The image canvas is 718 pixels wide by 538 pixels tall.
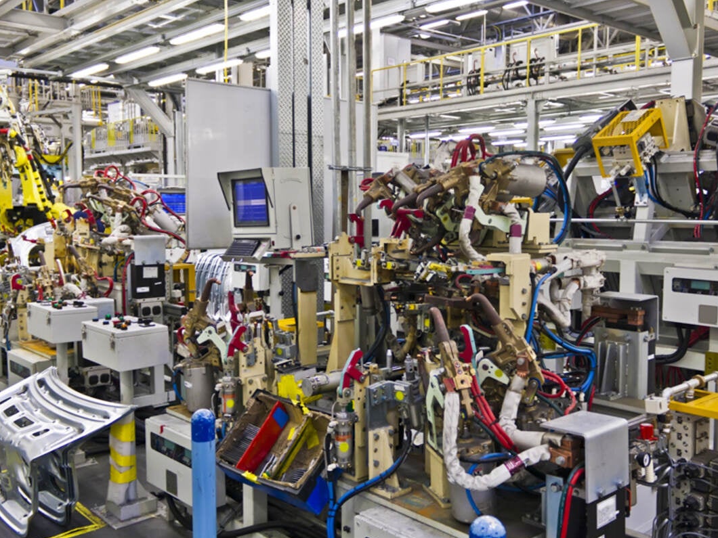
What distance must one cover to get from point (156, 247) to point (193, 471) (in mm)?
3194

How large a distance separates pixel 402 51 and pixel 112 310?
10.3 metres

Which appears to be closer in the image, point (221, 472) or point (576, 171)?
point (221, 472)

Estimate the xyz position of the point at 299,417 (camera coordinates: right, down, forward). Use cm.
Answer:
(-29, 71, 319)

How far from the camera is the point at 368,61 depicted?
442 centimetres

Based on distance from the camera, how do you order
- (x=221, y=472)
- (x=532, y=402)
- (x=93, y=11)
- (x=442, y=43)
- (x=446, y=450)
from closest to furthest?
(x=446, y=450)
(x=532, y=402)
(x=221, y=472)
(x=93, y=11)
(x=442, y=43)

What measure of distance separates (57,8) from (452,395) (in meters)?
13.2

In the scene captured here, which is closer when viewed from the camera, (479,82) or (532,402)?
(532,402)

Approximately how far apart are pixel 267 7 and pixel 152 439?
6053 millimetres

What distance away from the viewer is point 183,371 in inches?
149

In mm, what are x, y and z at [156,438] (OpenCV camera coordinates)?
(-1121, 942, 3694)

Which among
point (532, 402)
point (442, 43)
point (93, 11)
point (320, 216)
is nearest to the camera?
point (532, 402)

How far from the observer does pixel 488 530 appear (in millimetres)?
1724

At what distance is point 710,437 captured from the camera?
8.92ft

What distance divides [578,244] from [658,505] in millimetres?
2843

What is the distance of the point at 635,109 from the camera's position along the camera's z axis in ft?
17.0

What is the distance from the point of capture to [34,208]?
9199 millimetres

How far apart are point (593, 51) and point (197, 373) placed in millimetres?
9374

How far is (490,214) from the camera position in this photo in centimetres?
309

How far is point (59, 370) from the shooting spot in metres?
4.99

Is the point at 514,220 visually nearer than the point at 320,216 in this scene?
Yes

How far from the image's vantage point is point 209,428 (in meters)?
2.55

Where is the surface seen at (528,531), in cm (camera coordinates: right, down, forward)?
(62, 96, 241)
